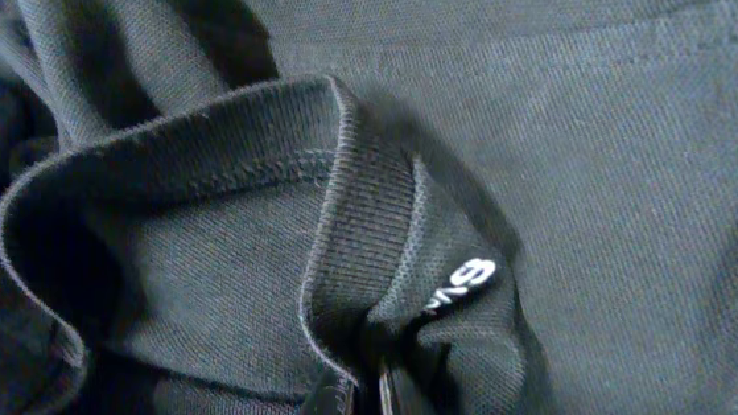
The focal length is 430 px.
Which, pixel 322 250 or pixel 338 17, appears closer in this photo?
pixel 322 250

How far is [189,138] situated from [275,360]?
5.2 cm

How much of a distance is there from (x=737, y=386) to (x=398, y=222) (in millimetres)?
66

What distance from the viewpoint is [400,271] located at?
3.29 inches

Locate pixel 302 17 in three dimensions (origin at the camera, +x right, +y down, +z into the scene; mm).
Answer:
(-16, -46, 104)

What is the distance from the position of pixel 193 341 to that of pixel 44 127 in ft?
0.286

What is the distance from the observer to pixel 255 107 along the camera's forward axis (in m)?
0.084

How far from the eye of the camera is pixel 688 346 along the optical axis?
0.249 feet

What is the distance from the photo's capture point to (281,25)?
0.107 metres

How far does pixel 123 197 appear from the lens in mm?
94

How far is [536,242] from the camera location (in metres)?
0.086

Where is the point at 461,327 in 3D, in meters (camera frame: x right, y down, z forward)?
(0.019, 0.025, 0.088)

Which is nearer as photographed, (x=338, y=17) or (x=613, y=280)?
(x=613, y=280)

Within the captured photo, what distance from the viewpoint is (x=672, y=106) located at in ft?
0.243

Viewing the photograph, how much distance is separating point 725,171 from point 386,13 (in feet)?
0.237

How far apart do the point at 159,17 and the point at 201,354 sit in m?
0.077

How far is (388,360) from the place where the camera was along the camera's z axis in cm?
8.2

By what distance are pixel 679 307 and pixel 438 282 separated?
43mm

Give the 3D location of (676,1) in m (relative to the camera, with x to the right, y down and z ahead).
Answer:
(0.053, -0.035, 0.072)

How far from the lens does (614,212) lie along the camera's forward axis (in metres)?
0.079
